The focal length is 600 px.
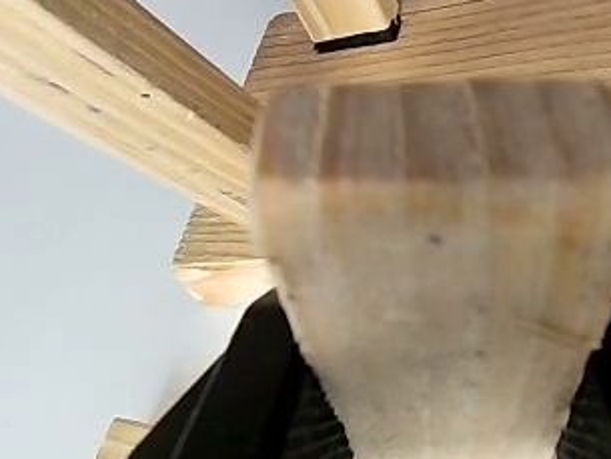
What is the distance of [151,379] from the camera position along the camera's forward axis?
232 millimetres

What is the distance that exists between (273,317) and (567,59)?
0.170 m

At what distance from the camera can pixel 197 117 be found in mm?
152

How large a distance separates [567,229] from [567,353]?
0.056 feet

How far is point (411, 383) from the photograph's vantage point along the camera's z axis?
6.5 centimetres

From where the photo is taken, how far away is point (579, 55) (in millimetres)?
195

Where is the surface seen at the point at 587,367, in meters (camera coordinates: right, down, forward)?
(0.030, 0.015, 0.061)

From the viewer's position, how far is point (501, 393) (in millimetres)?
65

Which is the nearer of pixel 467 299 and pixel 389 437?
pixel 467 299

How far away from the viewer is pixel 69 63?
136 mm

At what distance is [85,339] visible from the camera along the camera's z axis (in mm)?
258

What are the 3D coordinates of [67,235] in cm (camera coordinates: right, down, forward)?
(-10.3, 0.3, 30.0)

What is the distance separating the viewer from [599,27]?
0.198 meters

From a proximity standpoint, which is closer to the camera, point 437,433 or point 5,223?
point 437,433

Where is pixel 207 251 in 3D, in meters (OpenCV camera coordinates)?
(-0.033, 0.008, 0.223)

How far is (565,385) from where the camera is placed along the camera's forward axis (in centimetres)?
6.3

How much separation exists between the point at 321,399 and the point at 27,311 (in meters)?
0.241

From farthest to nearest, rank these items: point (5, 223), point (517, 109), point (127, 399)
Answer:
point (5, 223), point (127, 399), point (517, 109)

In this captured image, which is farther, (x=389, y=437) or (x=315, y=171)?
(x=389, y=437)

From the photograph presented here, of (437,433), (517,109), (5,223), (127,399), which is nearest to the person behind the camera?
(517,109)

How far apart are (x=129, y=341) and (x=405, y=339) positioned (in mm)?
203

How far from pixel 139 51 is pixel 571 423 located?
117 millimetres
